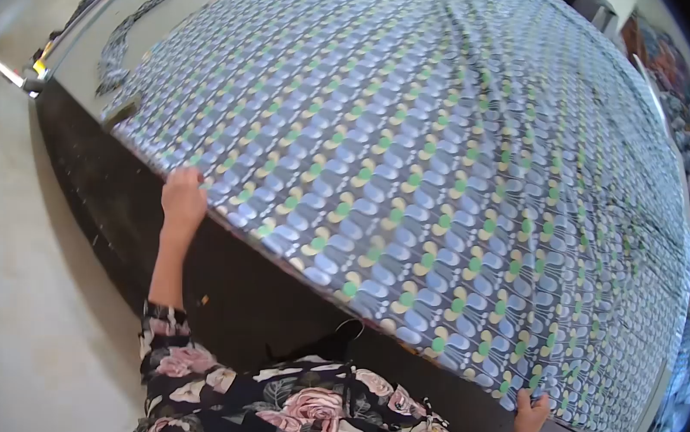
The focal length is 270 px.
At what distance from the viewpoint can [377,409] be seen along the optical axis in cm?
22.3

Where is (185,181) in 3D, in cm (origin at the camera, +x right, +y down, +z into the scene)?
(-25.0, -5.9, 36.2)

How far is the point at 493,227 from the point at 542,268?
0.429 feet

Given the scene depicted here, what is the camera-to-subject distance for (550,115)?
47.2 cm

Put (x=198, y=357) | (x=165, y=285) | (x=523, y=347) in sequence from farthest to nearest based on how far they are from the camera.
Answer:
1. (x=523, y=347)
2. (x=165, y=285)
3. (x=198, y=357)

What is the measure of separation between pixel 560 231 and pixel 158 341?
695 mm

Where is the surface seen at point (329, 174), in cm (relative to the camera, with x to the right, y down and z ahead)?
(-2.6, -7.1, 44.8)

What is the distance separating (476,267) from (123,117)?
94.2cm

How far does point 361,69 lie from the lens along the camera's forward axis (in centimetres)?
52.0

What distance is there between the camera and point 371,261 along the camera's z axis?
1.312ft

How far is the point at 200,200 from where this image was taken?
369 mm

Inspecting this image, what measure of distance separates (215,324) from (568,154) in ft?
5.451

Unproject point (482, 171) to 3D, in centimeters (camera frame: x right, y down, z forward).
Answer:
(25.7, -8.5, 44.2)

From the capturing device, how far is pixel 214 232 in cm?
120.0

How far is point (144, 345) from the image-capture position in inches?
10.02

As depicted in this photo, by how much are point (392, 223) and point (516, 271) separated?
23.8cm

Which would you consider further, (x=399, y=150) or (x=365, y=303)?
(x=399, y=150)

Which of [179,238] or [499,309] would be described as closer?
[179,238]

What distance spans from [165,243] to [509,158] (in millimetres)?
614

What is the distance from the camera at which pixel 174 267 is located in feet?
1.045

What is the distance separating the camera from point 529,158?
0.444 m

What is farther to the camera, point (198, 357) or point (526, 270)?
point (526, 270)

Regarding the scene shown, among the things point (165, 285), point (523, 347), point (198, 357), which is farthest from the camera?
point (523, 347)
